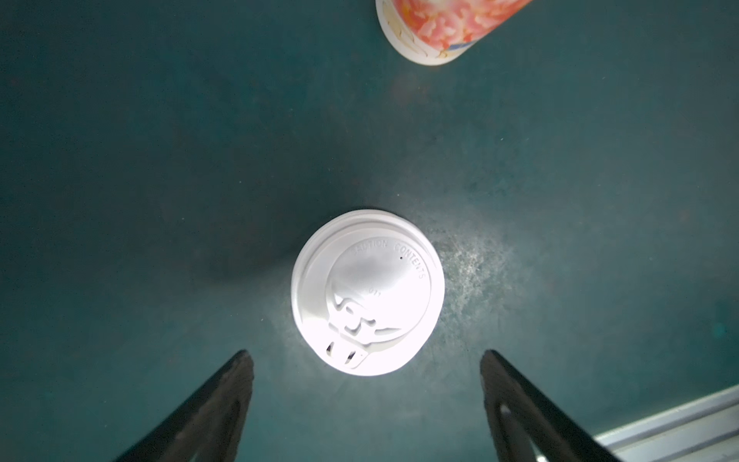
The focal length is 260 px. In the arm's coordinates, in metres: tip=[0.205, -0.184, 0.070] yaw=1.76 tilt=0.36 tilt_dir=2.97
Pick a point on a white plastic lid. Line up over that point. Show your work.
White plastic lid: pixel (368, 275)
Going straight down, the gripper lands at: (354, 308)
Error right in the picture: about 0.008 m
Error up in the picture: about 0.018 m
Picture right, in the arm's axes = (cos(yaw), sin(yaw)) = (cos(1.76), sin(1.76)) = (-0.188, 0.982)
Picture up, in the arm's axes = (-sin(yaw), cos(yaw)) = (-0.982, -0.188)
Move = error right * picture right + error up * picture up = 0.008 * (-0.188, 0.982) + 0.018 * (-0.982, -0.188) = (-0.019, 0.004) m
New position = tip + move = (0.205, -0.184) + (-0.019, 0.004) = (0.186, -0.180) m
Distance to move = sqrt((-0.019)^2 + 0.004^2) = 0.019 m
Lined up already (within 0.02 m)? 0.019 < 0.02, so yes
